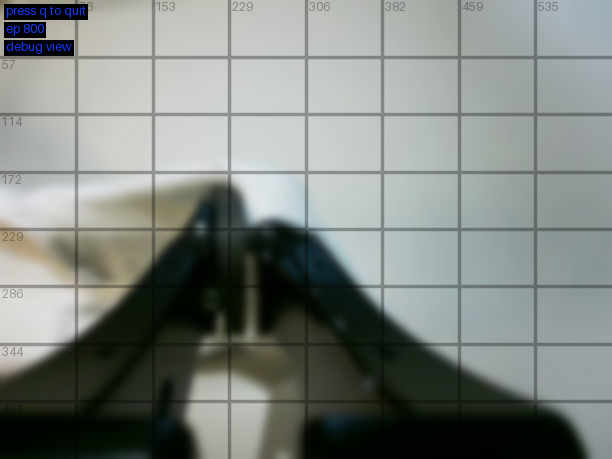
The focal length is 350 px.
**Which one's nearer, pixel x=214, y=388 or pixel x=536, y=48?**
pixel x=214, y=388

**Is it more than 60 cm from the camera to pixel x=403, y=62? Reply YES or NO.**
NO

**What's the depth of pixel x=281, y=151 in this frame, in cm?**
36.6

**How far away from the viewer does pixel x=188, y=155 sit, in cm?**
37.1

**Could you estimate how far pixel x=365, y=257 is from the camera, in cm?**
31.5

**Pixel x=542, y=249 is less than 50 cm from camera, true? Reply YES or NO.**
YES

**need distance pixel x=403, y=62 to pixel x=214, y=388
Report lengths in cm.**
38.1

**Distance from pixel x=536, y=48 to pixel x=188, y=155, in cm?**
38.5

